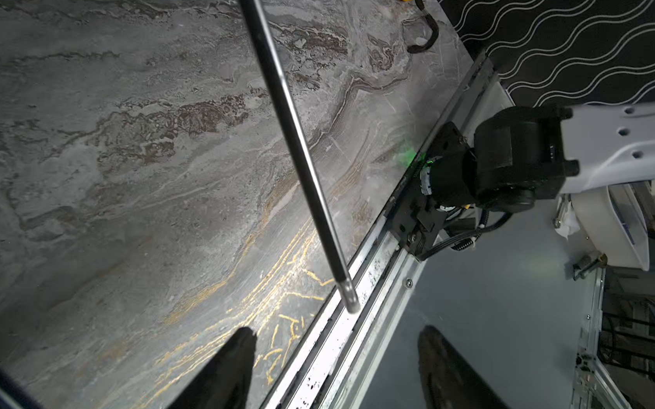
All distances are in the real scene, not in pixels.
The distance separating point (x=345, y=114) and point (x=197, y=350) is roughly 253 mm.
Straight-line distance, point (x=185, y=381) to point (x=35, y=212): 146 mm.
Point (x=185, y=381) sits 202 mm from the camera.
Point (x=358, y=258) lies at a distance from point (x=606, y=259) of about 658 mm.
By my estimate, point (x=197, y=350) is 207 mm from the camera.
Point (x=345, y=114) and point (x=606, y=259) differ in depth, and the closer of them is point (x=345, y=114).
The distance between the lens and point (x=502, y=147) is 240 mm.
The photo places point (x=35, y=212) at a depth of 175 mm.
